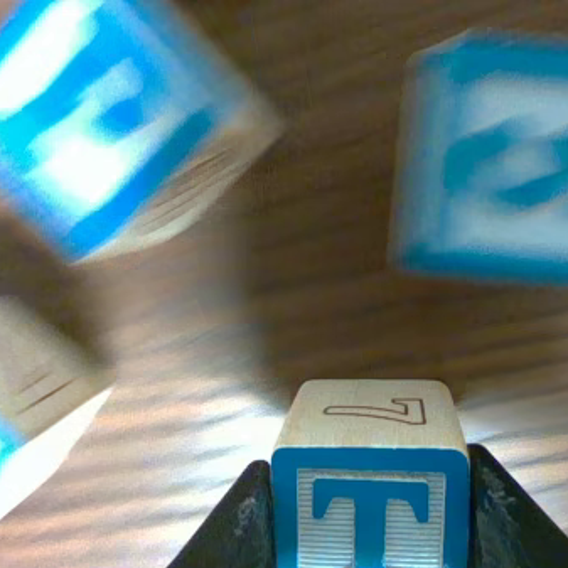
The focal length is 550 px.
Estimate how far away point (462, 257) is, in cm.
7.5
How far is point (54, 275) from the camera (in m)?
0.111
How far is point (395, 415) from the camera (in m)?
0.093
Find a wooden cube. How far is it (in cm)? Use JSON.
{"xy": [110, 120], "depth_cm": 7.3}
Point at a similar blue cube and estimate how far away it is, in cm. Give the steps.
Pixel: (545, 117)
Edges: (527, 283), (547, 42)
Apparent span = sqrt((547 - 527)^2 + (283 - 42)^2) = 242 px
Real span: about 3.1 cm
Depth = focal length * real span / apparent span = 550 * 3.1 / 242 = 7.0 cm
